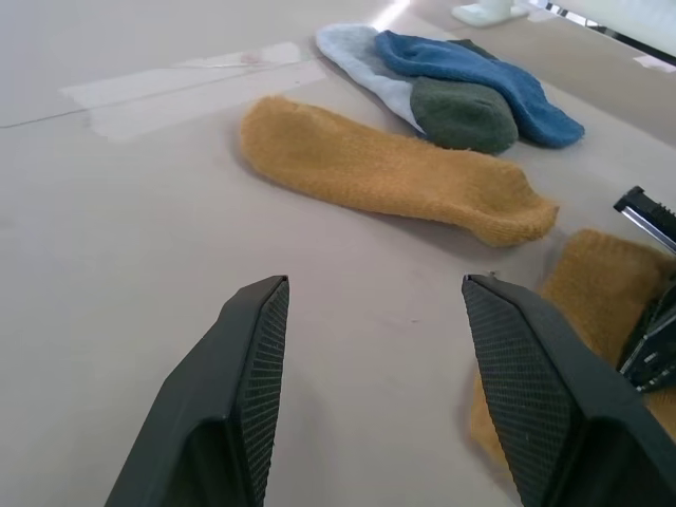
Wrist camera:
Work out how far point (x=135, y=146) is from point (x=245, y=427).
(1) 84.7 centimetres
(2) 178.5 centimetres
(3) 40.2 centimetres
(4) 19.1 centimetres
4
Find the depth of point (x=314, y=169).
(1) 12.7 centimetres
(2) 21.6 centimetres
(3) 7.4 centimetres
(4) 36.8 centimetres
2
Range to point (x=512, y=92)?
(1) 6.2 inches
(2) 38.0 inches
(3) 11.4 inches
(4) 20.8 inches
3
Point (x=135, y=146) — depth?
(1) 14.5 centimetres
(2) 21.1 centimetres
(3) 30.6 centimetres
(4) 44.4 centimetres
2
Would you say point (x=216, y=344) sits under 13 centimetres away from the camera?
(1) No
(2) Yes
2
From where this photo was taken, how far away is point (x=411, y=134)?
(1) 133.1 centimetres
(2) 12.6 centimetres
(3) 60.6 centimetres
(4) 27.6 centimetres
4
